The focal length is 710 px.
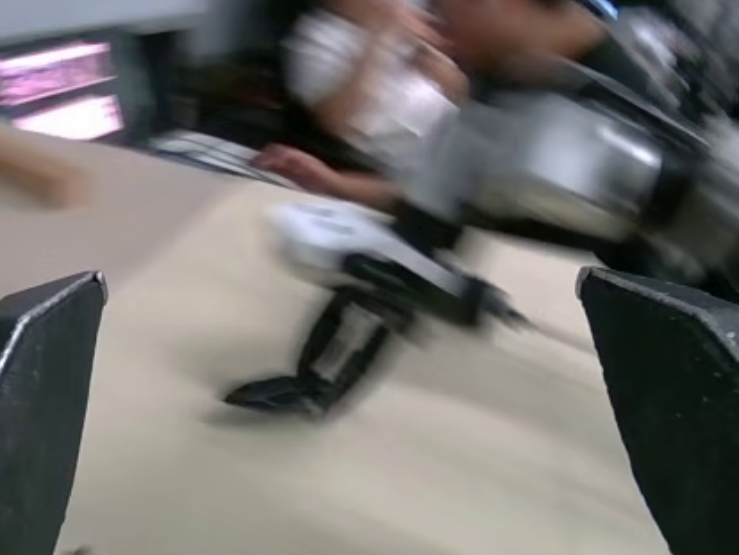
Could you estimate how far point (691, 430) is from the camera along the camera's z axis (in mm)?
82

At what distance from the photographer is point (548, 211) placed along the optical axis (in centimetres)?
33.3

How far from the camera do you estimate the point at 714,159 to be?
324 mm

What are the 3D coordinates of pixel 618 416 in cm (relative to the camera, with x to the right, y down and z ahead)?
(3.3, 1.8, 9.9)

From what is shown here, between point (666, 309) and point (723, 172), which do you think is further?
point (723, 172)

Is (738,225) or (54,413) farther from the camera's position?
(738,225)

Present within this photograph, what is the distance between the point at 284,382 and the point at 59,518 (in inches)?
13.34

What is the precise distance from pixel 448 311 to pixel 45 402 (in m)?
0.313

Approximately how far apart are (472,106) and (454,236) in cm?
6.7

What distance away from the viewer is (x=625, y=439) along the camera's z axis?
0.096m

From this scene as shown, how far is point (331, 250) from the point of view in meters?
0.348

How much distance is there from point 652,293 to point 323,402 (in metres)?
0.347

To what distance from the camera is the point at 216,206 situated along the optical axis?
2.288 ft

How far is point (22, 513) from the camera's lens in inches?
2.71

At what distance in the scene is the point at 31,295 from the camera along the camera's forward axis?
82 mm

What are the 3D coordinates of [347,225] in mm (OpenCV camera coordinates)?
(-13, -27, 361)

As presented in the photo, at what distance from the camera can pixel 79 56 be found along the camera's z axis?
39.49 inches

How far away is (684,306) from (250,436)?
13.82 inches

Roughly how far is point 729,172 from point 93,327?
300 millimetres

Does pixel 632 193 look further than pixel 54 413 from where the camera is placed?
Yes

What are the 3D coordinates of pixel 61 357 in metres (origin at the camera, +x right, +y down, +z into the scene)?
(-0.037, 0.010, 0.082)
